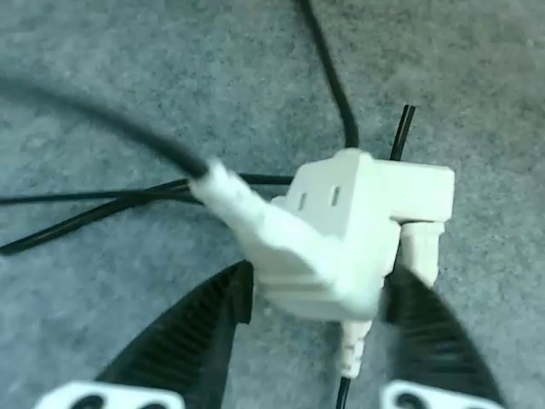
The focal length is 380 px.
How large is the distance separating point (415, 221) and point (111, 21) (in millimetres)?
168

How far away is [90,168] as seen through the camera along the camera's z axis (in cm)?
16.7

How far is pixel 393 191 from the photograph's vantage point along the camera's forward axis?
0.473ft

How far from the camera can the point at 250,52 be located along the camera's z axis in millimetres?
187

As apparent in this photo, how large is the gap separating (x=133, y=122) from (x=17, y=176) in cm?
5.3

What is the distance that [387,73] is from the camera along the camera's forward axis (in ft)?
0.625

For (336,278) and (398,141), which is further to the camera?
(398,141)

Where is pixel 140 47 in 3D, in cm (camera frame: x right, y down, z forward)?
(-6.6, -7.5, 18.3)

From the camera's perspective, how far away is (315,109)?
0.183 meters

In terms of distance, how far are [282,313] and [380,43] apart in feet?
0.458

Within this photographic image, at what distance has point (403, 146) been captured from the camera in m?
0.183

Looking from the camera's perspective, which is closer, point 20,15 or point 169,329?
point 169,329

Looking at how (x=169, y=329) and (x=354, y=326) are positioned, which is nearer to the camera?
(x=169, y=329)

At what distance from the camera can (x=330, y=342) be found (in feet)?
0.517

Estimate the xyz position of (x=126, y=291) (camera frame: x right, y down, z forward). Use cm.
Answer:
(-6.3, 3.5, 15.7)

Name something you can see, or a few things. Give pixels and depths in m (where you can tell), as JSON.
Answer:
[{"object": "white outlet block", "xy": [383, 192], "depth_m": 0.138}, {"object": "white plug", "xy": [265, 225]}]

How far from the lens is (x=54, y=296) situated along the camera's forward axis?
0.507 ft

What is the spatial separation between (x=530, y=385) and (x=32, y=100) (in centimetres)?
24.7
